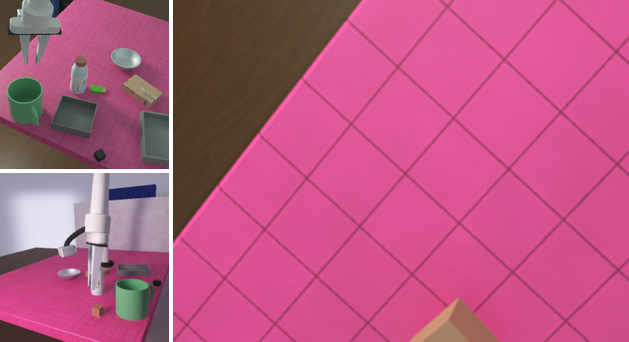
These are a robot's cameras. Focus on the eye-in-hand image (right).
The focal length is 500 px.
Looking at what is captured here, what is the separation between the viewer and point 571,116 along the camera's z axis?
0.16 metres

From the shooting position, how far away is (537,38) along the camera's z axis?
0.16 meters

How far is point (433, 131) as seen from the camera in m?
0.17

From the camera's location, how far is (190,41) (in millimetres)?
1168

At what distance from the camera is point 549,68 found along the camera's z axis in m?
0.16

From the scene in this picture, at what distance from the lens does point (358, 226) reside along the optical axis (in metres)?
0.18

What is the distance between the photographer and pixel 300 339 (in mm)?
185

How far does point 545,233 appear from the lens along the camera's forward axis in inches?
6.32

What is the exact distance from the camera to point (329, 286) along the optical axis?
0.18 meters
